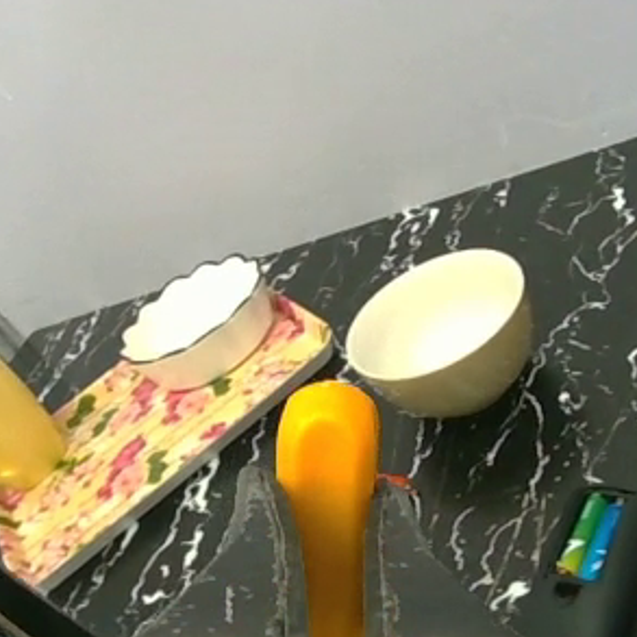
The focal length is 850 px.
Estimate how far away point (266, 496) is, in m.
0.123
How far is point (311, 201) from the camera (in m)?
0.785
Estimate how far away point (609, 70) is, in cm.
63.9
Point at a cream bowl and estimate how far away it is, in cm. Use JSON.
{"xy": [442, 338], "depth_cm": 54.2}
